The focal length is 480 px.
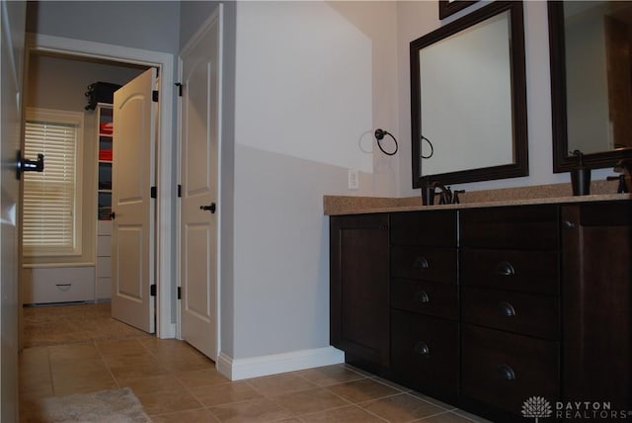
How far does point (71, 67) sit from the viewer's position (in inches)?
212

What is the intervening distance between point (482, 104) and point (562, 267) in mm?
1225

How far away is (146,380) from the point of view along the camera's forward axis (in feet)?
7.86

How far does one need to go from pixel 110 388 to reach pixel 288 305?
3.10ft

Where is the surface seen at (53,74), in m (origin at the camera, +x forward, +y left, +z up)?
(5.30, 2.91, 1.52)

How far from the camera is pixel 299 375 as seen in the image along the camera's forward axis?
2484 millimetres

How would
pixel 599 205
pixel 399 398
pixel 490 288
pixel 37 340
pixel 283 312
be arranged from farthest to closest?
pixel 37 340 → pixel 283 312 → pixel 399 398 → pixel 490 288 → pixel 599 205

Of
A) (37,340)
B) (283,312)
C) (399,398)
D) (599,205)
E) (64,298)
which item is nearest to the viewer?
(599,205)

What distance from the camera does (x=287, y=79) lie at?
2.64 meters

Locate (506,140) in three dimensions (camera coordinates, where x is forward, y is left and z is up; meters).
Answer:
(2.36, -0.94, 0.35)

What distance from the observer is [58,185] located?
213 inches

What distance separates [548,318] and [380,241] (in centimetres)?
90

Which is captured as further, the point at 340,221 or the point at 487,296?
the point at 340,221

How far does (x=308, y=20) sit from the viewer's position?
2.72m

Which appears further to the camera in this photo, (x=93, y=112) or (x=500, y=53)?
(x=93, y=112)

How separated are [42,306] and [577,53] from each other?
500cm

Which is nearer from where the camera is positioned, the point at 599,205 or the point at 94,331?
the point at 599,205

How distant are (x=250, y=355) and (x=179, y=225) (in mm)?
1250

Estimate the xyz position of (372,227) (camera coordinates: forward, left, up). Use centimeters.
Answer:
(236, -28, -8)

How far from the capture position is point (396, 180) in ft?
9.84

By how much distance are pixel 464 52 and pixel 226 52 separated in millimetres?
1303

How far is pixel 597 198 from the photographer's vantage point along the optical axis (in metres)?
1.43

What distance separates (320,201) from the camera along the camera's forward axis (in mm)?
2705
